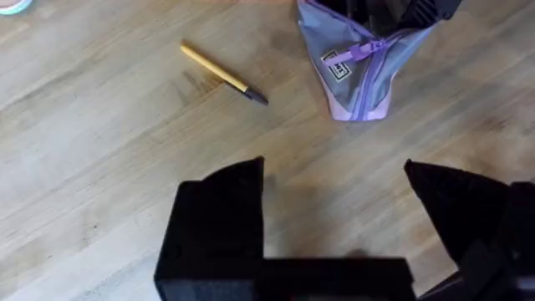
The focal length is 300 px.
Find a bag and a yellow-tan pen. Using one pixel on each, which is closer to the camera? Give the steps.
Bag: pixel (359, 57), depth ≈ 35.0 cm
Yellow-tan pen: pixel (236, 84), depth ≈ 40.7 cm
Comparison: 35.0 < 40.7
Closer: bag
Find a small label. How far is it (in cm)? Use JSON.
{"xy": [340, 71], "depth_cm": 36.7}
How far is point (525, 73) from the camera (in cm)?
40.5
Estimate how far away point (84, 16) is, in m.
0.446
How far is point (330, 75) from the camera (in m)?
0.375
